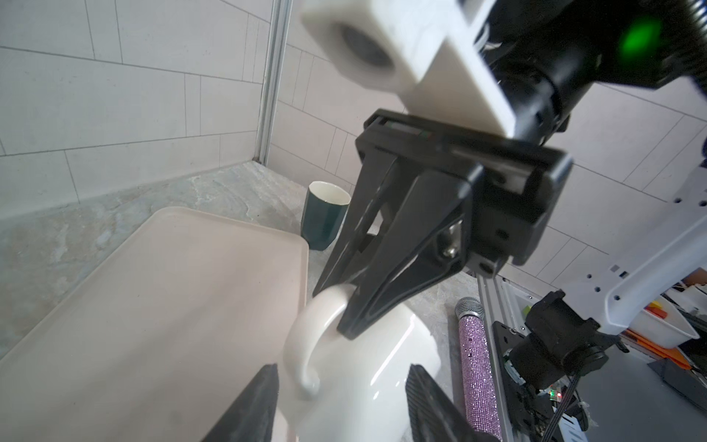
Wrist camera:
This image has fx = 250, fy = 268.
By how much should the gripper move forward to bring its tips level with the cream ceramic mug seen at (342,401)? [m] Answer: 0.009 m
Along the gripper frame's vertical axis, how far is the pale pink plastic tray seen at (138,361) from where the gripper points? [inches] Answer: 5.5 in down
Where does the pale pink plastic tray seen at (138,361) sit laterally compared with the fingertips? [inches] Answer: 8.3 in left
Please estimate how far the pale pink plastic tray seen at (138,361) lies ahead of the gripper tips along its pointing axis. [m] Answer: 0.109 m
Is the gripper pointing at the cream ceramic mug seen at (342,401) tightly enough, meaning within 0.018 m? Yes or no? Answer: No
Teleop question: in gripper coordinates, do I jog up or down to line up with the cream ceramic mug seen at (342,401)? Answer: Down
